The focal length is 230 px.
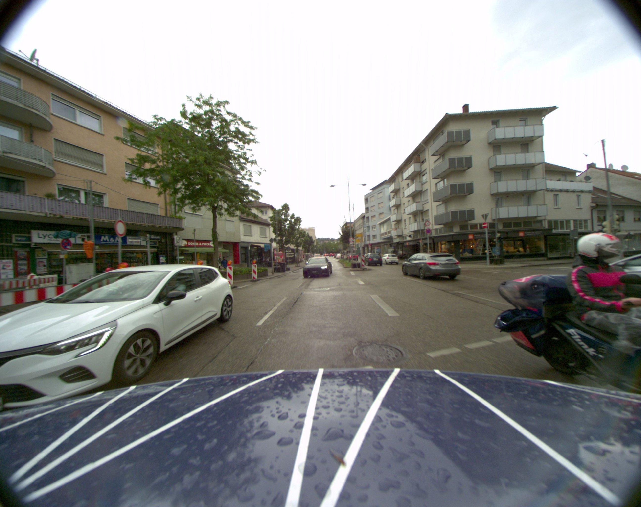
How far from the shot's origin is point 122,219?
15.7m

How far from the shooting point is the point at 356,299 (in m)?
8.25

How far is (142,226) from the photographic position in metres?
16.8

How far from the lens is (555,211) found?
25.1 meters

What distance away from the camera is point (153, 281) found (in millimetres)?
3772

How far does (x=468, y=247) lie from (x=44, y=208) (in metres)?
36.1

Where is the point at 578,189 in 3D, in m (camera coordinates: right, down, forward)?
(29.98, -7.75, 26.26)

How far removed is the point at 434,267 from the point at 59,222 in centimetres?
2107

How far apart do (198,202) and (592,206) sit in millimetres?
41681

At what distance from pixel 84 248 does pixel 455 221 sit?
2927 centimetres

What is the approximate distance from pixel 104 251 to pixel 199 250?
7.84 metres

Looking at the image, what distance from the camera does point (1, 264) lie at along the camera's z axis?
11.6 m

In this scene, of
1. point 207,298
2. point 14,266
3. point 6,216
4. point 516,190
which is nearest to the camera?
point 207,298

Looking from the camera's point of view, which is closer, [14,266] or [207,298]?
[207,298]

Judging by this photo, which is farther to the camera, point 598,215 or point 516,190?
point 598,215

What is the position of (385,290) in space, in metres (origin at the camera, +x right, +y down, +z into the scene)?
(2.86, 1.54, 10.16)

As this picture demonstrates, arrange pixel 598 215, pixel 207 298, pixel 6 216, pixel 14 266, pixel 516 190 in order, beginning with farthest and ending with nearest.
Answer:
pixel 598 215 → pixel 516 190 → pixel 14 266 → pixel 6 216 → pixel 207 298

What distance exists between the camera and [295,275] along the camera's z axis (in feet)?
67.3

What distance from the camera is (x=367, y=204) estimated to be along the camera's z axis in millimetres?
67514

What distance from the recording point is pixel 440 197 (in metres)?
25.8

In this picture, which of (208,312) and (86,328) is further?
(208,312)

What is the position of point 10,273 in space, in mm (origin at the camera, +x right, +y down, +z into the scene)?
(-16400, 900, 11861)

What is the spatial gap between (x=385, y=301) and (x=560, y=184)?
3162 centimetres
